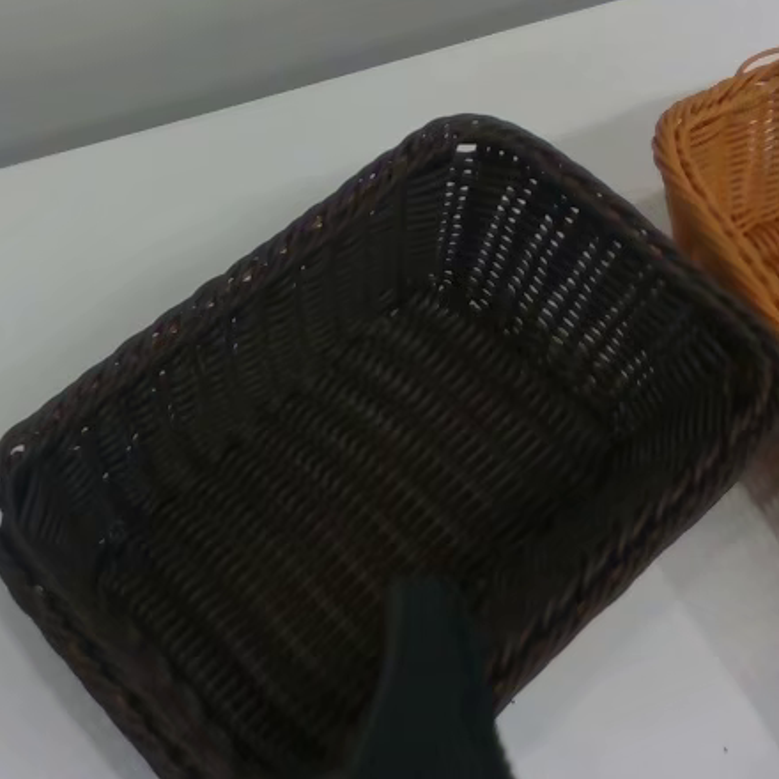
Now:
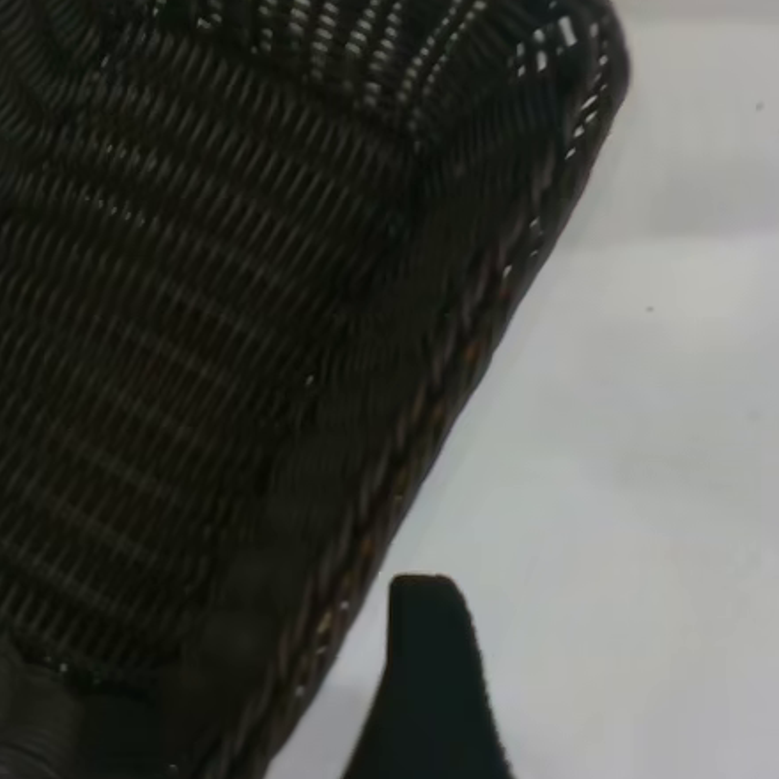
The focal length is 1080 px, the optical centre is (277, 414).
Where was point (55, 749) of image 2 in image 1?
[222, 763]
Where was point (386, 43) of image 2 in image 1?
[610, 349]
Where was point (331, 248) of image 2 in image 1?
[528, 486]
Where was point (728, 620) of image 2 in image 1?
out of view
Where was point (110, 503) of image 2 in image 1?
[303, 623]
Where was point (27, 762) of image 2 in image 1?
[205, 756]
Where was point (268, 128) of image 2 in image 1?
[502, 387]
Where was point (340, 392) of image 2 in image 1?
[505, 591]
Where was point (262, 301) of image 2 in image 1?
[462, 510]
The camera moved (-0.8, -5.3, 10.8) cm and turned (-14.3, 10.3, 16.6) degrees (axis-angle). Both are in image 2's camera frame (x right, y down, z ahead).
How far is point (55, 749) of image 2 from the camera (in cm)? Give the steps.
In image 1: (222, 763)
Lens distortion: small
With the camera's turn undone = (222, 763) rotated by (14.3, -10.3, -16.6) degrees = (95, 517)
Parallax in y = 517 - 749 = -232 px
Pixels from centre = 517 - 414 = 103 px
Depth = (focal length * move down - pixels from centre * move ahead) / parallax = (1080 * (-5.3) - 103 * 10.8) / (-232) = (-5724 - 1112.4) / (-232) = -6836.4 / (-232) = 29.5 cm
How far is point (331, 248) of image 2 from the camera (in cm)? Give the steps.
In image 1: (528, 486)
Lens distortion: small
With the camera's turn undone = (528, 486) rotated by (14.3, -10.3, -16.6) degrees = (305, 172)
Parallax in y = 172 - 248 = -76 px
Pixels from centre = 172 - 414 = -242 px
Depth = (focal length * move down - pixels from centre * move ahead) / parallax = (1080 * (-5.3) - (-242) * 10.8) / (-76) = (-5724 - (-2613.6)) / (-76) = -3110.4 / (-76) = 40.9 cm
